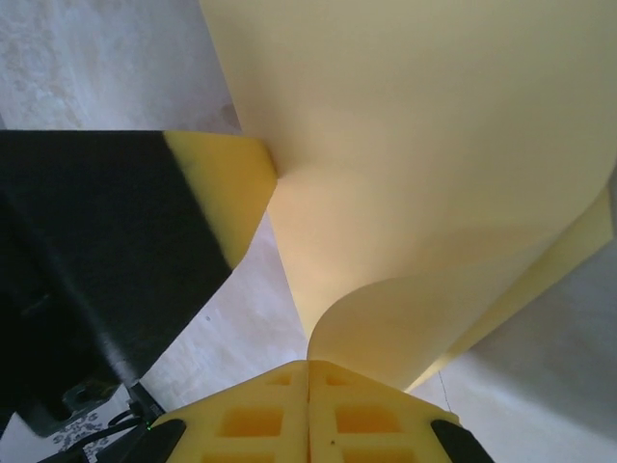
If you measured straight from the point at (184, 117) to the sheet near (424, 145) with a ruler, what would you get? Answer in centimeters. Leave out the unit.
10.0
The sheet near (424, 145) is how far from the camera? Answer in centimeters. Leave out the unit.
8.0
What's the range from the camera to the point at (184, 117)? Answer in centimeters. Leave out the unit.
14.4
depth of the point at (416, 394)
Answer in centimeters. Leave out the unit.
10.7
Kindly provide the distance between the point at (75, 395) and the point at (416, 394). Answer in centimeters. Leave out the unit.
8.5
